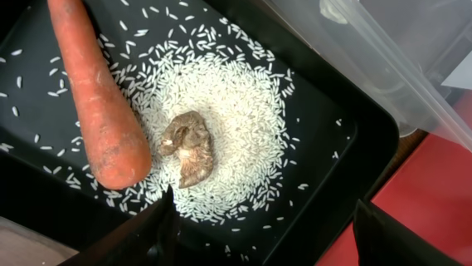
I need to move sideways to line up with the carrot near 117,146, and the move is 3.5 in to the left.
The remaining forward travel before the fingers are even with the carrot near 117,146 is 2.6 in.
The approach depth from the fingertips to the black tray near 60,211 is about 2.3 in.
The black tray near 60,211 lies to the gripper's left.
